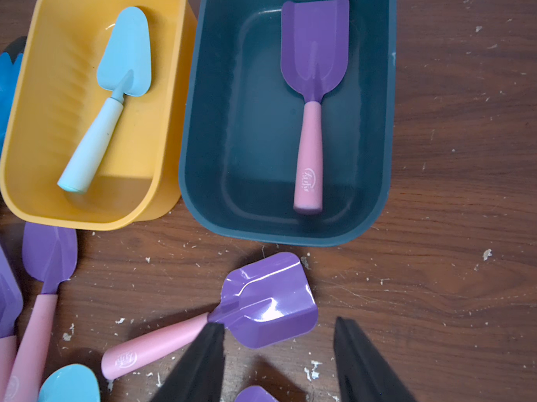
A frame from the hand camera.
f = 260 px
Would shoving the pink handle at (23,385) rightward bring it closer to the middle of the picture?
yes
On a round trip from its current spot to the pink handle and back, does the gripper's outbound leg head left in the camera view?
yes
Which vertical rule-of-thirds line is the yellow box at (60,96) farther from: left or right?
right
